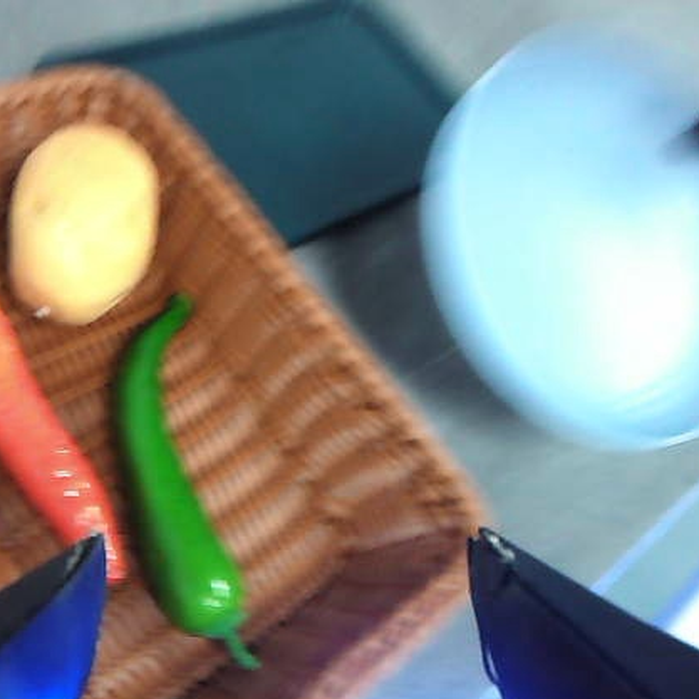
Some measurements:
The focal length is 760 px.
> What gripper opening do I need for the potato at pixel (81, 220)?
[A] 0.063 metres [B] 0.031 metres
[A] 0.063 metres
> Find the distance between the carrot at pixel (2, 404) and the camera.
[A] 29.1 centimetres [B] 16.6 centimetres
[A] 29.1 centimetres
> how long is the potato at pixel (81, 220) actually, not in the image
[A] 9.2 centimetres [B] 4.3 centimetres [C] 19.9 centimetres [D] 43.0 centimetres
[A] 9.2 centimetres
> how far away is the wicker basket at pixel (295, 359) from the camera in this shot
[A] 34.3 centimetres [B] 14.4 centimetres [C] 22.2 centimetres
[A] 34.3 centimetres
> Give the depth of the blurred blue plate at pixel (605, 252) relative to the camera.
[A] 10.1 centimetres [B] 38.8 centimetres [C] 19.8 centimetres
[B] 38.8 centimetres
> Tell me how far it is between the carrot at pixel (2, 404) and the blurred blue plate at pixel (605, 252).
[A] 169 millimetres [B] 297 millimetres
[B] 297 millimetres
